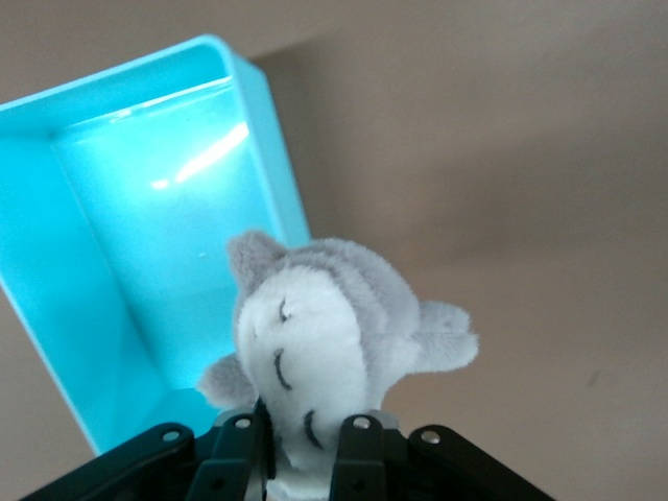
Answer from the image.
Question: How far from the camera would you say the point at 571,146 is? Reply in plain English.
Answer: Estimated at 32.7 centimetres.

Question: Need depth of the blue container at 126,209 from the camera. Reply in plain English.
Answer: The camera is 39.5 centimetres from the blue container at 126,209.

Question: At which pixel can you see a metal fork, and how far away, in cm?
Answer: This image doesn't seem to have a metal fork in it.

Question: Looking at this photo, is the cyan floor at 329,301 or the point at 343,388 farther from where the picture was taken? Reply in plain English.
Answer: I can't find the cyan floor in this picture.

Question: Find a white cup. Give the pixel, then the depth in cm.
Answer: I'd need a view that shows the white cup, and this one doesn't.

